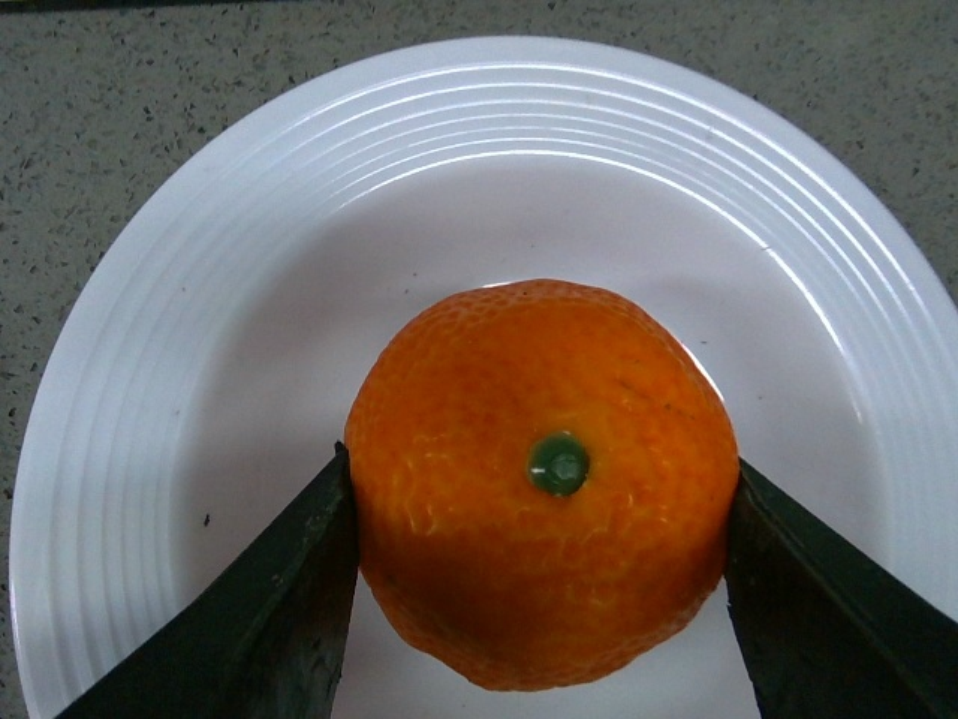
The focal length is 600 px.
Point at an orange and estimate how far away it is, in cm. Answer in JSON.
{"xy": [533, 587], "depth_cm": 7.8}
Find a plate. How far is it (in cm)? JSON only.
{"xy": [424, 173], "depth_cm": 14.5}
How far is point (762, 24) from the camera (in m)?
0.209
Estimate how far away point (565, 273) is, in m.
0.162
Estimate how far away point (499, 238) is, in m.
0.155
